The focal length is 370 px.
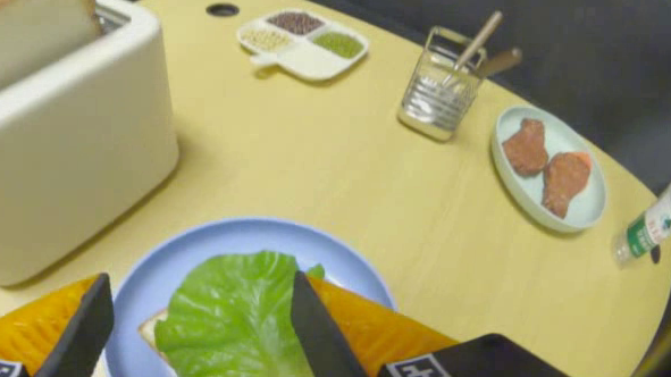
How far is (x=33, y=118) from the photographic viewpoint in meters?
0.139

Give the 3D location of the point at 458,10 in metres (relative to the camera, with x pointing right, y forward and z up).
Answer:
(0.249, 0.583, 0.344)

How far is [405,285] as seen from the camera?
12.80 inches

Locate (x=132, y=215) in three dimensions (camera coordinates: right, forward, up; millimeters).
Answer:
(-174, 291, -31)

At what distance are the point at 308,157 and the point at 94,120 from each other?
0.229 metres

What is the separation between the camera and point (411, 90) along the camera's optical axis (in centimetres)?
41.4

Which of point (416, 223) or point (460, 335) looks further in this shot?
point (416, 223)

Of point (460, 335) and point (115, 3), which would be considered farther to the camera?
point (460, 335)

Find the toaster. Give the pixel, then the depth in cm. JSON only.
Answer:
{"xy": [22, 160], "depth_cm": 14.9}

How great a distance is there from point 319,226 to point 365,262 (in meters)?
0.075

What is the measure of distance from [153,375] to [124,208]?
6.35 inches

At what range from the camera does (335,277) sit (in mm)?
292

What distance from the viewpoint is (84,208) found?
22.6 cm

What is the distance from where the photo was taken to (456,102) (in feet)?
1.298

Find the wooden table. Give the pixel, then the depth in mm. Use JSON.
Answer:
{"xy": [296, 169], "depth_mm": 370}

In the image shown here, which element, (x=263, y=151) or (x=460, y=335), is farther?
(x=263, y=151)

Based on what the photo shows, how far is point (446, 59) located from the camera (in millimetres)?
376

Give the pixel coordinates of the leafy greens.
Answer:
(234,335)

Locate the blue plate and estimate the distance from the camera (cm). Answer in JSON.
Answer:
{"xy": [202, 249], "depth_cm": 27.0}

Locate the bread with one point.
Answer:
(149,332)

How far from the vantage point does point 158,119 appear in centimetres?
24.4
